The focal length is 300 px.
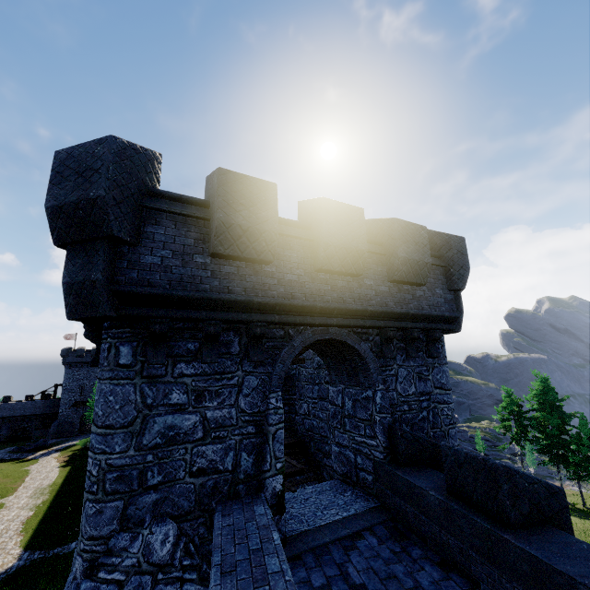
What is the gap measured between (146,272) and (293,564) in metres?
6.00

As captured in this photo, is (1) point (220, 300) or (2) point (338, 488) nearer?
(1) point (220, 300)

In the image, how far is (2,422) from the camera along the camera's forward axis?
56.9 m

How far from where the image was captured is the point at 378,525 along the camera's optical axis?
21.5 ft

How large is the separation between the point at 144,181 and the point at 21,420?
7828 centimetres

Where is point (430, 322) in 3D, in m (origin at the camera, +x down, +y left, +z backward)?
(0.85, -4.21, -9.19)

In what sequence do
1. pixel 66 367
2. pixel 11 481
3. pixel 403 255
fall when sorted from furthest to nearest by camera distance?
pixel 66 367 → pixel 11 481 → pixel 403 255

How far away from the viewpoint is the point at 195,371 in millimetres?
5961

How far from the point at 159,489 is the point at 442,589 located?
16.3ft

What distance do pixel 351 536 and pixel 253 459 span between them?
265 centimetres

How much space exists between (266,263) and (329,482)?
697 cm

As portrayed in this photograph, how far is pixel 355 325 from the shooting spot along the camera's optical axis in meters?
7.70

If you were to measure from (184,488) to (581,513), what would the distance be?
39787 millimetres

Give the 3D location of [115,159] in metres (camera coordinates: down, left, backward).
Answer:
(-2.37, 3.12, -5.14)

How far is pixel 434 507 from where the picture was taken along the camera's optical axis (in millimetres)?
5637

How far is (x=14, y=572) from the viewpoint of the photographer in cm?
1928

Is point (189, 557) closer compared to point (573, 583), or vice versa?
point (573, 583)

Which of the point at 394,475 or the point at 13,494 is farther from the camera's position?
the point at 13,494

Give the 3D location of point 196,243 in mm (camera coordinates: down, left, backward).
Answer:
(-1044, 2003, -6020)

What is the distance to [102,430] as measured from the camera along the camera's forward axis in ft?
16.8

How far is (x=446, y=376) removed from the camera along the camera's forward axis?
31.4ft

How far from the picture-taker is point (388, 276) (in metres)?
8.46

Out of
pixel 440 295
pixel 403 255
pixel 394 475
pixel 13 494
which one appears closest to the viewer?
pixel 394 475
